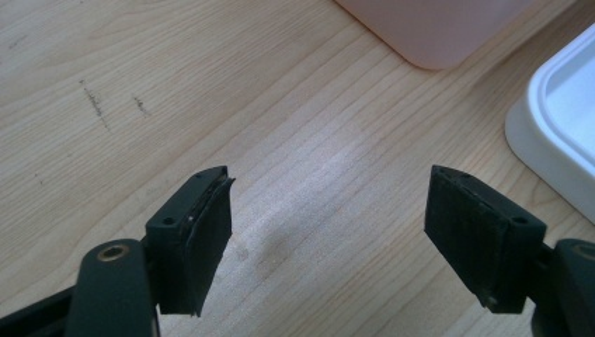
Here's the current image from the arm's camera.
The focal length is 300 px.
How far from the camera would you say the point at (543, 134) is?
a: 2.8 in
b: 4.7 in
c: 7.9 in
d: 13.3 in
b
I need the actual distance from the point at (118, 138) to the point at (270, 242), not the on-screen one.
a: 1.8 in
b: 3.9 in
b
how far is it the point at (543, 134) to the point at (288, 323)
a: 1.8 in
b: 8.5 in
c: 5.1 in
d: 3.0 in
c
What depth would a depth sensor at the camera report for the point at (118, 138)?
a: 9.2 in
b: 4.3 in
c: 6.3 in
c
